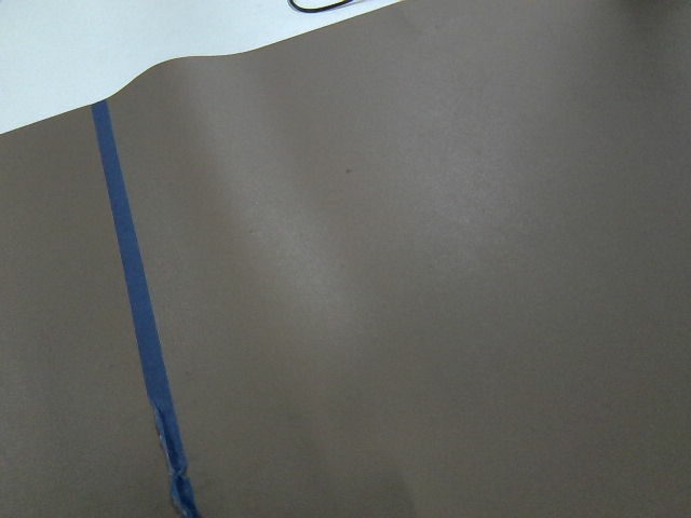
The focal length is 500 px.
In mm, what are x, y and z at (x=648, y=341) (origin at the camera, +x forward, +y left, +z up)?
(215, -130, -34)

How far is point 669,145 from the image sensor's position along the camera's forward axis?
26.3 cm

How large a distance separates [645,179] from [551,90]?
0.246 feet

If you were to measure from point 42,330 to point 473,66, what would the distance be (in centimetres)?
27.7

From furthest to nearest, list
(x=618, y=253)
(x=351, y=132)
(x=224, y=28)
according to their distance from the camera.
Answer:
(x=224, y=28), (x=351, y=132), (x=618, y=253)

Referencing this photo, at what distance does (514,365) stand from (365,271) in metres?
0.079

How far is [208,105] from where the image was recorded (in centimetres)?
30.3

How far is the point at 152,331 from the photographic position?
0.777 ft

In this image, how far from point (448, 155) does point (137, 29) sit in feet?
1.320

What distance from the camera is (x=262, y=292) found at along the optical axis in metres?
0.242

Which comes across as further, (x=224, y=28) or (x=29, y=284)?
(x=224, y=28)

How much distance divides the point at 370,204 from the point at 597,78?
156mm

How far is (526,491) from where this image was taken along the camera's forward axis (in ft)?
0.631

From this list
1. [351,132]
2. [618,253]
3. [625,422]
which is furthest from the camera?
[351,132]

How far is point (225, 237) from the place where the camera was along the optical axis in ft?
0.848

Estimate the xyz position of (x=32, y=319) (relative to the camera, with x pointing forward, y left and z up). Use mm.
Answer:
(245, 153, -28)

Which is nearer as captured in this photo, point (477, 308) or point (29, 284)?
point (477, 308)

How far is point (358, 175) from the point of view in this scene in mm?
271

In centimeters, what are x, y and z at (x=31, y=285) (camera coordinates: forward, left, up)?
(25.4, 16.0, -1.2)

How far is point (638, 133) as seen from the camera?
26.8 centimetres

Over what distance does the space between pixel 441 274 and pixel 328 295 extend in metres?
0.054

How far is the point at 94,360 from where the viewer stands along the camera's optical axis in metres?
0.232

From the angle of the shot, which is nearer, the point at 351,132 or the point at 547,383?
the point at 547,383
